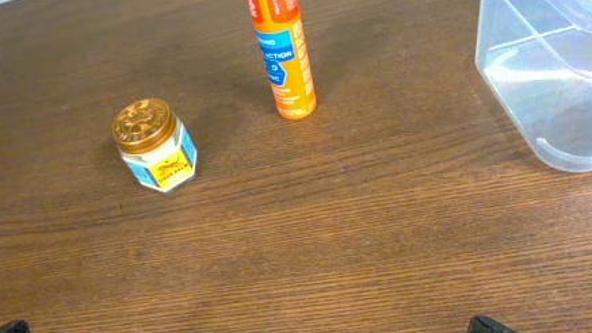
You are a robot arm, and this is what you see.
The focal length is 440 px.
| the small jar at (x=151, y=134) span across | 1.7 in |
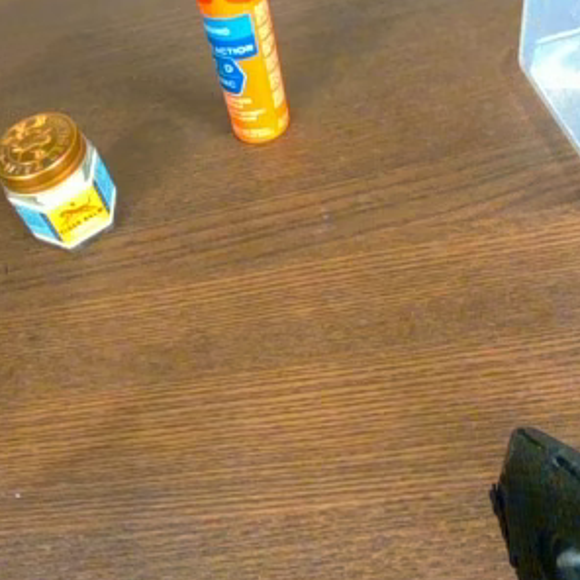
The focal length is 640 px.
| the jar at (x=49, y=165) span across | 1.6 in |
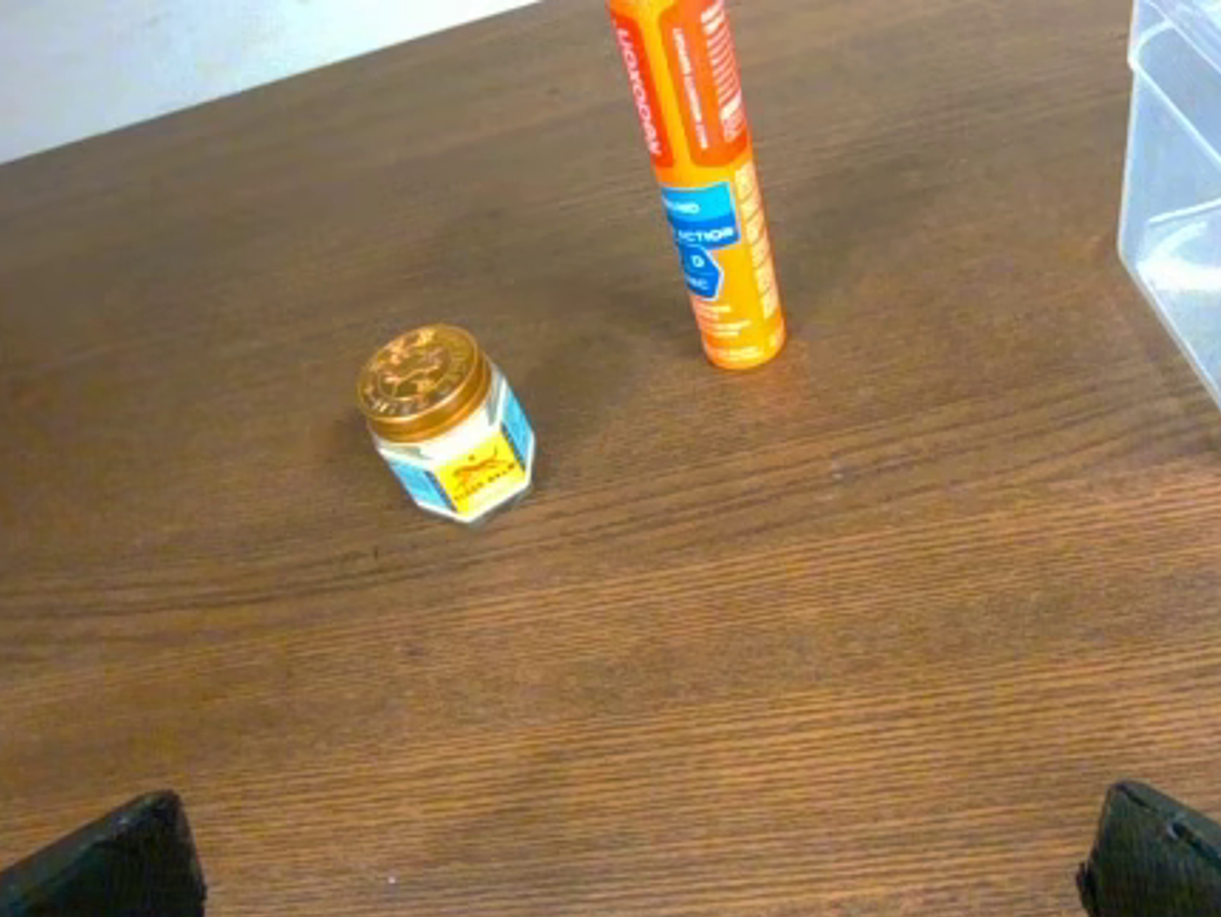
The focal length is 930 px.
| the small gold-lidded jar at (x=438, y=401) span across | 1.6 in |
